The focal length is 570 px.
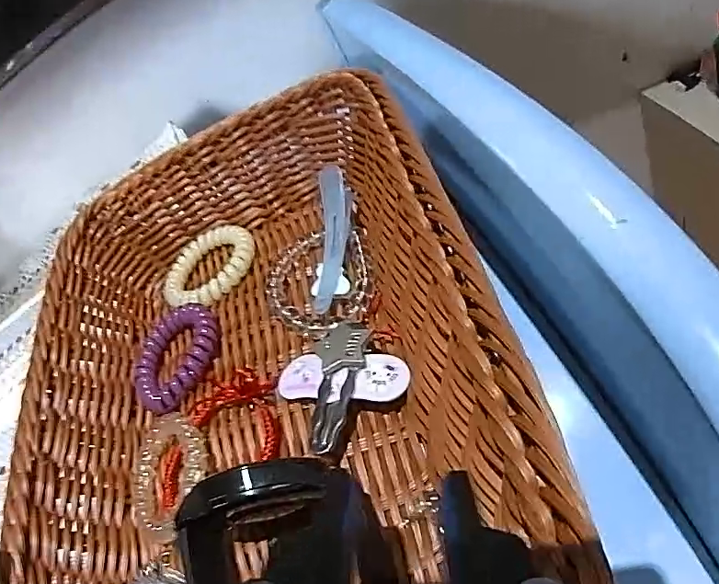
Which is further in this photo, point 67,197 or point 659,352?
point 67,197

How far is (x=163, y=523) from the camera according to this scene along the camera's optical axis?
0.199 metres

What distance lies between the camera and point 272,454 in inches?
7.85

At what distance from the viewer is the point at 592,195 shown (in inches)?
5.53

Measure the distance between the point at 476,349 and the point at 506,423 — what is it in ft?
0.074

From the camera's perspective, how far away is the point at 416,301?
191 millimetres

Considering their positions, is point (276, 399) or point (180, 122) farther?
point (180, 122)

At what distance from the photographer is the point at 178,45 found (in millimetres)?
396

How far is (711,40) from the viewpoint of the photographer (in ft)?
1.675

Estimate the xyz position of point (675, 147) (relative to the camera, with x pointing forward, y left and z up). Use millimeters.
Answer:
(551, -349, 170)

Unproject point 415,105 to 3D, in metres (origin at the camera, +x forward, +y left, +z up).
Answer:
(0.235, -0.023, 0.081)

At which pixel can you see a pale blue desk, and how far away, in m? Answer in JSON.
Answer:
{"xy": [630, 293], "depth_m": 0.124}

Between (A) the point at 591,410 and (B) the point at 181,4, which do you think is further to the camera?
(B) the point at 181,4

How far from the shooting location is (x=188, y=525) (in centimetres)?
15.8

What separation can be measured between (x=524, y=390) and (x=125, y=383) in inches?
7.82

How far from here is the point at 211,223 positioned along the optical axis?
0.313 m

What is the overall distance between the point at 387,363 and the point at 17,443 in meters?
0.157

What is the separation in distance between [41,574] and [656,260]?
223 mm
